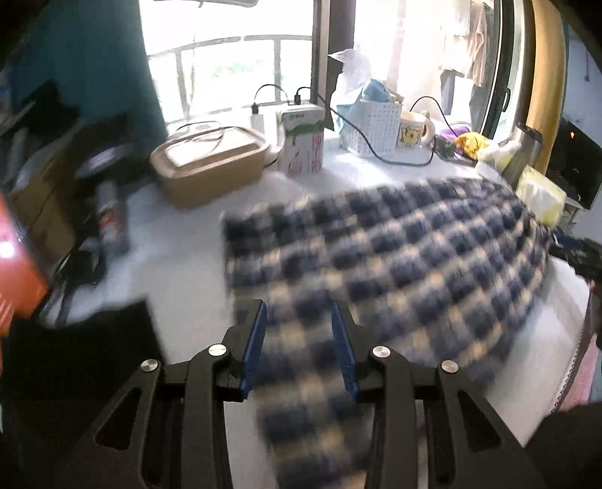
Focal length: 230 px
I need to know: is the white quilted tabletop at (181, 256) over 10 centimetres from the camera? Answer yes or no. yes
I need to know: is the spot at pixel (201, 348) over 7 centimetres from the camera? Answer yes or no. yes
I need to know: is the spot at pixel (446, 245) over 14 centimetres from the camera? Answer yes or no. yes
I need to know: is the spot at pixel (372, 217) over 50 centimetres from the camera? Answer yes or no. no
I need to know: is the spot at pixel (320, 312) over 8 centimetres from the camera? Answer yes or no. yes
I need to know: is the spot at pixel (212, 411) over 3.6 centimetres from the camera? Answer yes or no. yes
